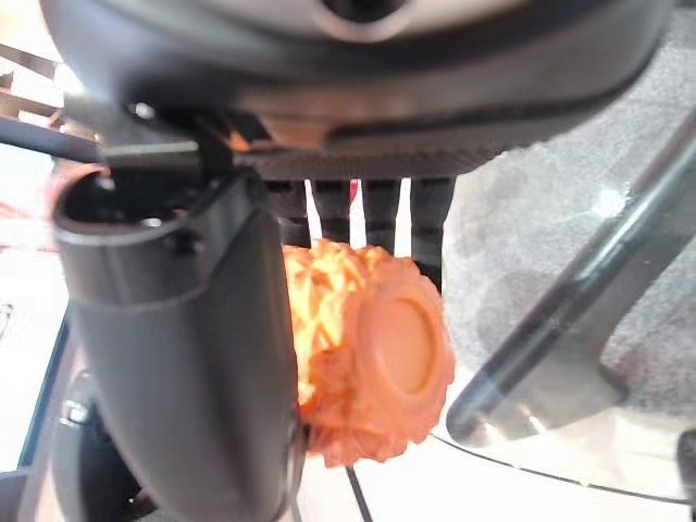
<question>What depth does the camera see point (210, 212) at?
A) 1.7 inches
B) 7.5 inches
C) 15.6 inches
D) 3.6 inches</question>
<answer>A</answer>
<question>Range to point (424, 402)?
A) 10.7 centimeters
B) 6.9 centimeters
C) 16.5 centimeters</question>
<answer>A</answer>
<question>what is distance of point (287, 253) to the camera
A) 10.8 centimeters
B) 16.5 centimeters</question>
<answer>A</answer>
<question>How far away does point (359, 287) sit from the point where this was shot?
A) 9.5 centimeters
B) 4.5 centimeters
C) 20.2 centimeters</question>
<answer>A</answer>
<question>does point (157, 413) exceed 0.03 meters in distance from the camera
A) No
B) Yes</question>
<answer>B</answer>
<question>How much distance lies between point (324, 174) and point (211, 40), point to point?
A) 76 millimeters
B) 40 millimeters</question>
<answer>B</answer>
